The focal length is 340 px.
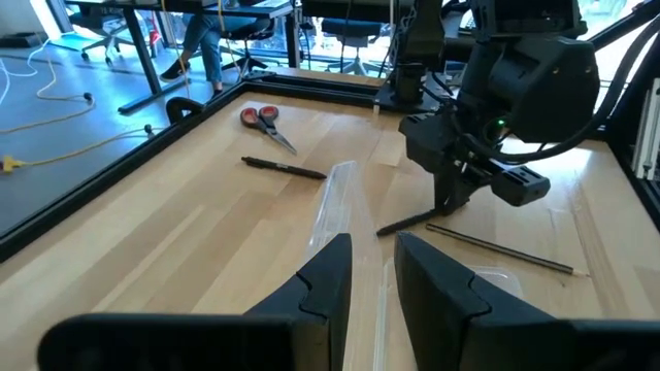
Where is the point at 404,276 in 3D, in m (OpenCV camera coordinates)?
(0.020, 0.024, 0.092)

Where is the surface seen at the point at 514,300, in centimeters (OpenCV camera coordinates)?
(3.4, 2.1, 6.2)

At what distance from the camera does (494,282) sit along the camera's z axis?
355 mm

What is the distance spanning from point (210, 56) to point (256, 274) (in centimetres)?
308.2

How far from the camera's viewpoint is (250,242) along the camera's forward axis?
0.404m

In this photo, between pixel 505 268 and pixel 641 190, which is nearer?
pixel 505 268

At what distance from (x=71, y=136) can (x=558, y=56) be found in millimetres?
3431

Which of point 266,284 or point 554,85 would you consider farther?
point 266,284

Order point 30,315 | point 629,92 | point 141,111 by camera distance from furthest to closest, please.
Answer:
point 141,111 > point 629,92 > point 30,315

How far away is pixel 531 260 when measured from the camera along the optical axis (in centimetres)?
37.7

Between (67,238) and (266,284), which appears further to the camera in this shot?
(67,238)

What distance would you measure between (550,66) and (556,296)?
0.767 ft

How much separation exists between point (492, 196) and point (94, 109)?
148.02 inches

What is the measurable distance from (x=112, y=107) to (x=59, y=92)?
0.872 m

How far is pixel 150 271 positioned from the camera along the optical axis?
369 mm

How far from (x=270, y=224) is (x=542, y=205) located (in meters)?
0.371

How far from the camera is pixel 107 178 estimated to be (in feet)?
1.619

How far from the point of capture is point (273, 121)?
2.174 feet

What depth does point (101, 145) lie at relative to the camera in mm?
2610

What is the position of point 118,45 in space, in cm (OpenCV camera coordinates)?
(-288.4, -192.4, 442.8)

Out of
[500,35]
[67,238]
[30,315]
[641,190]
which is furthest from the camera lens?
[641,190]

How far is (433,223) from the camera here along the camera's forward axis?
16.90 inches

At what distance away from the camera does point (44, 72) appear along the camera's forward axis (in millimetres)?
4005
